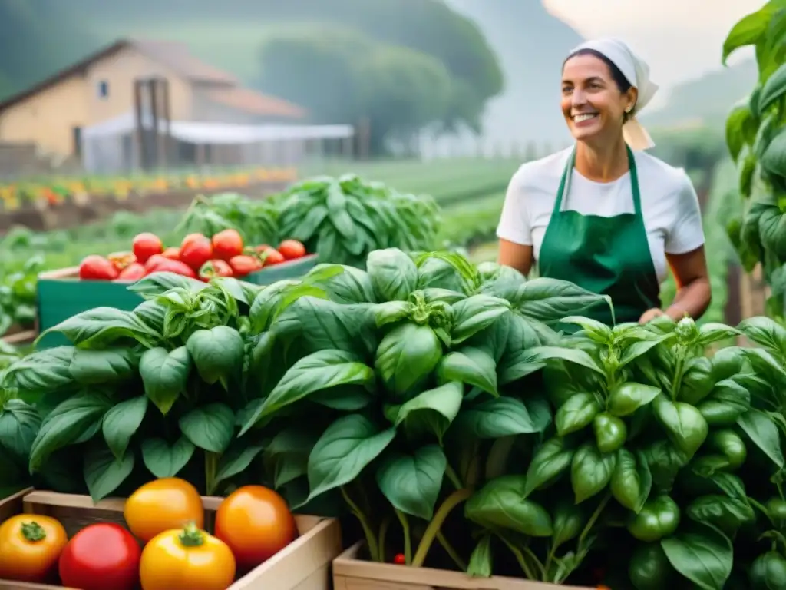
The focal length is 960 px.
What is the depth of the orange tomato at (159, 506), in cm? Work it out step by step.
Endpoints: (124, 518), (201, 497)
True span: about 11.0 cm
Span in pixels = sqrt((201 - 124)^2 + (518 - 497)^2) = 80 px
Distance = focal length * true span / span in pixels = 960 * 11.0 / 80 = 132.0 cm
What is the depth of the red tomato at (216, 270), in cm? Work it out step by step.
Endpoints: (198, 274), (231, 268)
True span: about 8.3 cm
Span in pixels = sqrt((231 - 198)^2 + (274 - 268)^2) = 34 px
Distance = focal length * true span / span in pixels = 960 * 8.3 / 34 = 234.4 cm
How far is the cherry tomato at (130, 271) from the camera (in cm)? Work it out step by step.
Endpoints: (118, 279), (145, 267)
True span: about 7.4 cm
Span in pixels = sqrt((145 - 118)^2 + (279 - 267)^2) = 30 px
Distance = focal length * true span / span in pixels = 960 * 7.4 / 30 = 236.8 cm
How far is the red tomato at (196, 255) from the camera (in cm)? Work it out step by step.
Endpoints: (208, 237), (186, 264)
True span: about 8.8 cm
Span in pixels = sqrt((208 - 186)^2 + (264 - 237)^2) = 35 px
Distance = focal length * true span / span in pixels = 960 * 8.8 / 35 = 241.4 cm
